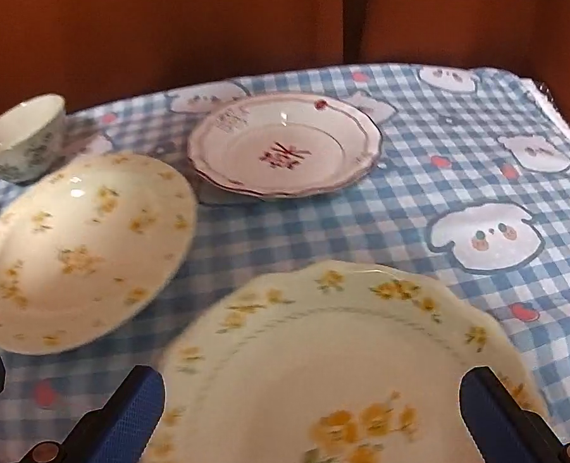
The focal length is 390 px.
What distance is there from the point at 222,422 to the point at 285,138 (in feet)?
0.939

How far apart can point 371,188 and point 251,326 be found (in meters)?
0.183

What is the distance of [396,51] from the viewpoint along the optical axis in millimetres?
516

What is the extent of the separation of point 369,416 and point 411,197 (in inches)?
8.08

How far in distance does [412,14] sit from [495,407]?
54.8 centimetres

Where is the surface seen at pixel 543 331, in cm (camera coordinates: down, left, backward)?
(6.8, -18.2, -22.4)

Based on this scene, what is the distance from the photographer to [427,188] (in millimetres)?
346

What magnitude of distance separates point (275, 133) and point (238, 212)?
11.5 centimetres

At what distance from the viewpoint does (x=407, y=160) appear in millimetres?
379

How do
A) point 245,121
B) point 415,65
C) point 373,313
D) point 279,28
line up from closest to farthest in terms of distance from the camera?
1. point 373,313
2. point 245,121
3. point 279,28
4. point 415,65

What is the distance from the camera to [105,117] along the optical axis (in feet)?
1.564

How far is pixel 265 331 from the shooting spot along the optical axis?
22.7cm

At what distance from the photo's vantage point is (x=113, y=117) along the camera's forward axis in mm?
476

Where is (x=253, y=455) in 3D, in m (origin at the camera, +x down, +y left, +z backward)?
(0.123, 0.019, -0.190)

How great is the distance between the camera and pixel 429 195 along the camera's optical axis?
13.33 inches

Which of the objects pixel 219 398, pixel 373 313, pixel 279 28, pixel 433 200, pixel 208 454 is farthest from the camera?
pixel 279 28

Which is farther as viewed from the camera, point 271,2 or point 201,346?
point 271,2

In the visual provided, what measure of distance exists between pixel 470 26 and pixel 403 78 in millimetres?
161

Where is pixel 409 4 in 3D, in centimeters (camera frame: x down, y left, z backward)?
(-32.5, -16.8, -46.4)

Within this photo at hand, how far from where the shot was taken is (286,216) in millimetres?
325

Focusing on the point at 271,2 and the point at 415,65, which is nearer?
the point at 271,2

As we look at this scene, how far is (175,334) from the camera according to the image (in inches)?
9.83
